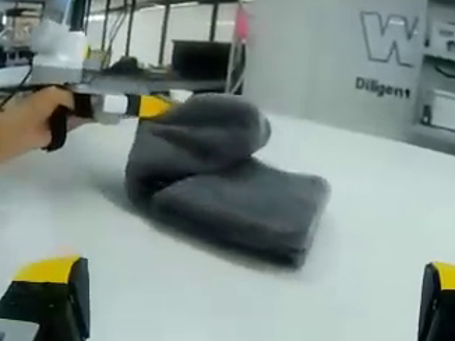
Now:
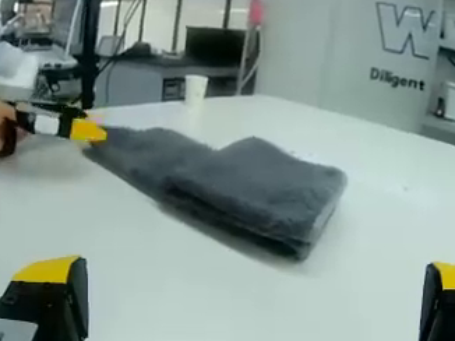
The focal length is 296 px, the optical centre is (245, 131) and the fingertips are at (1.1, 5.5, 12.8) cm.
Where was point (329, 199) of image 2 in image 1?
[317, 207]
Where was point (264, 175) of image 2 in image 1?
[252, 186]
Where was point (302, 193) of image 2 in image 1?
[290, 202]
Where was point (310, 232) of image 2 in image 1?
[304, 240]
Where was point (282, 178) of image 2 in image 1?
[269, 188]
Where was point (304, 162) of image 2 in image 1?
[291, 173]
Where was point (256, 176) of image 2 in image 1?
[243, 187]
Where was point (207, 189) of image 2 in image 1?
[197, 202]
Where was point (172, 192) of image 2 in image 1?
[164, 205]
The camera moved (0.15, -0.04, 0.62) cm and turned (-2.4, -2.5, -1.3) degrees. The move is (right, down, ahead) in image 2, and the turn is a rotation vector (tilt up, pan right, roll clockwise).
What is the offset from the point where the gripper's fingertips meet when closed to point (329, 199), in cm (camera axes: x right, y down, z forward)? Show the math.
Match in image 1: (317, 207)
Lens distortion: small
Without the rotation = (317, 207) rotated by (2.4, 2.5, 1.3) degrees = (328, 196)
Parallax in y = 196 - 199 = -3 px, too small to triangulate
Depth by eye ≈ 28.1 cm
Right of the camera ≈ 8.4 cm
Down from the camera ≈ 6.8 cm
From the fingertips = (right, down, depth) - fingertips = (8.4, 6.8, 28.1) - (1.1, 5.5, 12.8) = (7.3, 1.3, 15.3) cm
Would closing now pinch that exact spot? no
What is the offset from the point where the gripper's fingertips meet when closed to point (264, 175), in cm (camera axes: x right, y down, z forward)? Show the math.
Match in image 1: (252, 186)
Lens distortion: small
Without the rotation = (252, 186) rotated by (2.4, 2.5, 1.3) degrees = (264, 174)
Parallax in y = 174 - 175 = -1 px, too small to triangulate
Depth by eye ≈ 33.6 cm
Right of the camera = (x - centre x) * depth / focal length = (264 - 245) * 33.6 / 296 = 2.2 cm
Down from the camera = (y - centre y) * depth / focal length = (175 - 131) * 33.6 / 296 = 5.0 cm
From the fingertips = (right, down, depth) - fingertips = (2.2, 5.0, 33.6) - (1.1, 5.5, 12.8) = (1.1, -0.5, 20.8) cm
Would closing now pinch that exact spot? no
